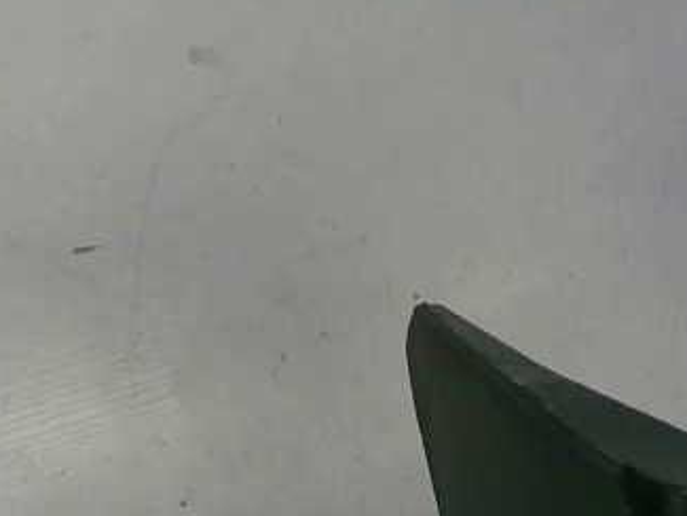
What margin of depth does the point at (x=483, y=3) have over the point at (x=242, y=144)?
7.1 cm.
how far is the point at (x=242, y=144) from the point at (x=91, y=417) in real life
16.3 cm.
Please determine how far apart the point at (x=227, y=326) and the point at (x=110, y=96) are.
13.9 cm.
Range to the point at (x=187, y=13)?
45.8 cm.
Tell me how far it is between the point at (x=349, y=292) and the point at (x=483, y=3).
20.6 cm.
